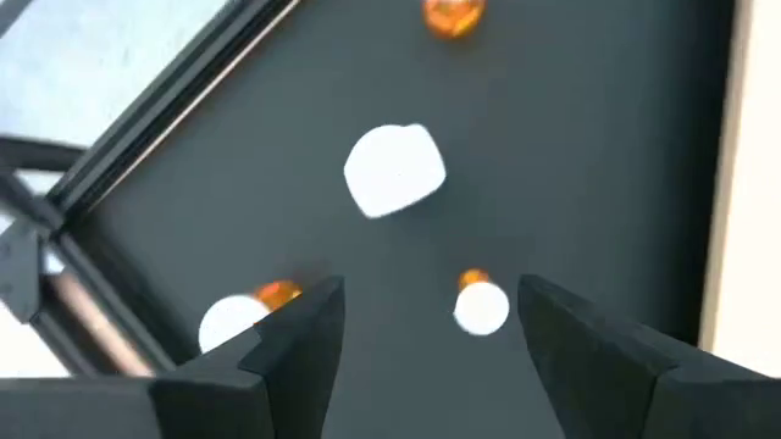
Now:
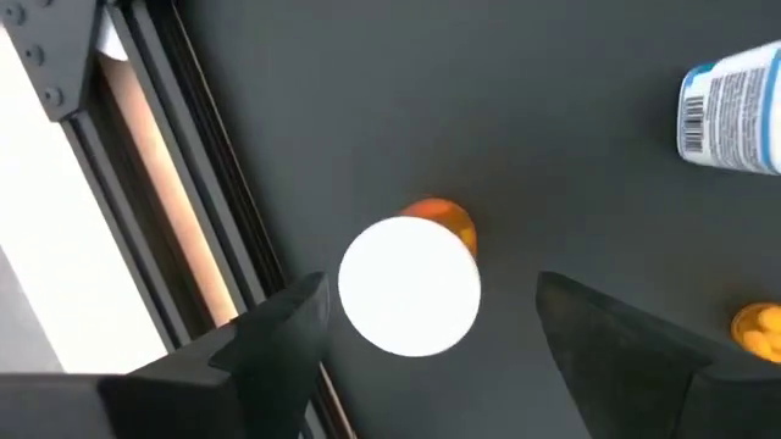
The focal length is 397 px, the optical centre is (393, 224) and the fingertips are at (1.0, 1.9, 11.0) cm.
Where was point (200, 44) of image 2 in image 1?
[109, 242]
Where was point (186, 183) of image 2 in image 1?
[118, 330]
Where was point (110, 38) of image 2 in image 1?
[50, 262]
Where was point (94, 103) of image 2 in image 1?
[48, 303]
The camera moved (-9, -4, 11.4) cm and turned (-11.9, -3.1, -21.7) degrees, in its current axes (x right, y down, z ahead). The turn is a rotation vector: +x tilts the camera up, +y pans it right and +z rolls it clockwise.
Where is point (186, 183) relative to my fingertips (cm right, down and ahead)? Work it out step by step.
Match in image 1: (118, 330)
Lens distortion: small
With the camera's turn undone = (118, 330) rotated by (11.9, 3.1, 21.7) degrees = (146, 145)
Disparity in x = 146 - 186 = -40 px
Pixels from centre = 146 - 393 = -247 px
Depth = (focal length * move right - pixels from centre * move ahead) / disparity = (397 * (-9) - (-247) * 11.4) / (-40) = (-3573 - (-2815.8)) / (-40) = -757.2 / (-40) = 18.9 cm
Right of the camera = (x - centre x) * depth / focal length = (186 - 393) * 18.9 / 397 = -9.9 cm
Down from the camera = (y - centre y) * depth / focal length = (183 - 224) * 18.9 / 397 = -2.0 cm
From the fingertips = (right, down, depth) - fingertips = (-9.9, -2.0, 18.9) - (1.0, 1.9, 11.0) = (-10.9, -3.9, 7.9) cm
Is that point where the fingertips would close? no
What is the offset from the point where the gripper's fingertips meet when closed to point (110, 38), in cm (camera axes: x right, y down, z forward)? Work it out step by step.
Match in image 1: (50, 262)
Lens distortion: small, but the point shifts too little to triangulate reliably
Depth ≈ 17.9 cm
Right of the camera ≈ -13.0 cm
Down from the camera ≈ -8.5 cm
From the fingertips = (right, down, depth) - fingertips = (-13.0, -8.5, 17.9) - (1.0, 1.9, 11.0) = (-14.0, -10.4, 6.9) cm
Is that point where the fingertips would close? no
